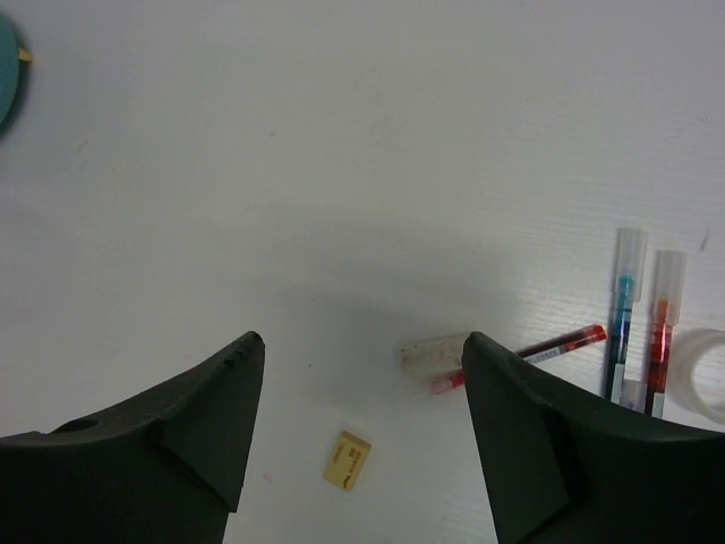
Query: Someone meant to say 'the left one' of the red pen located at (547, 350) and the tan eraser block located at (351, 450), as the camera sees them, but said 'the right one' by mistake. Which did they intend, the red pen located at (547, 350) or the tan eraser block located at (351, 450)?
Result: the tan eraser block
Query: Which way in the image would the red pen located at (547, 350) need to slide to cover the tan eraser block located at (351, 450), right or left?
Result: left
